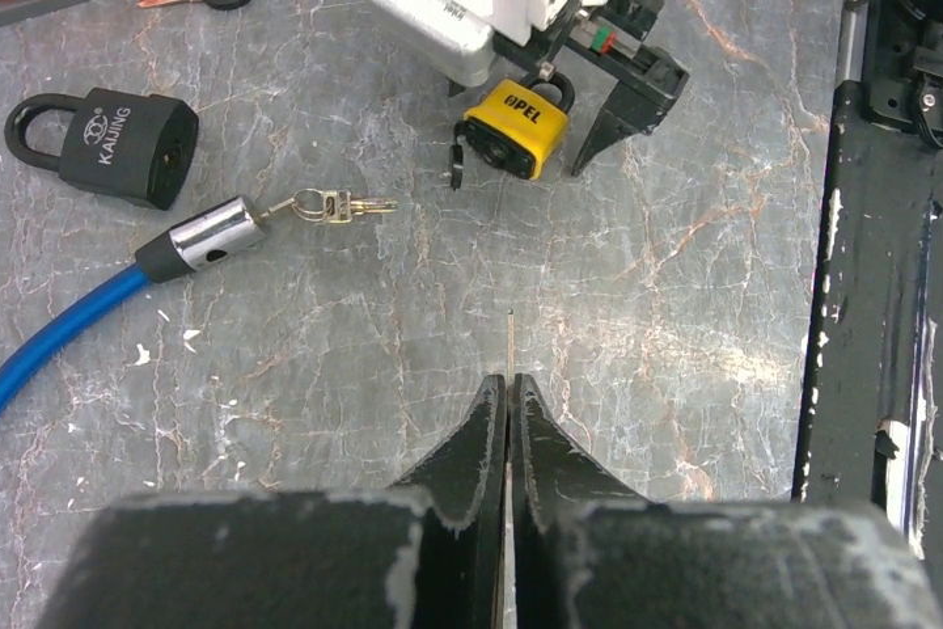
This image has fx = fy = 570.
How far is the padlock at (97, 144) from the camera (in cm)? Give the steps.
Physical span ~ 5.3 cm
Endpoints: (86, 190), (111, 91)
Apparent span = sqrt((111 - 86)**2 + (190 - 91)**2) = 102 px
Depth = focal length * physical span / apparent span = 570 * 5.3 / 102 = 29.6 cm
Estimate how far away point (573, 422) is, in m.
0.302
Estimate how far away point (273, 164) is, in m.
0.313
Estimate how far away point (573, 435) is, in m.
0.300
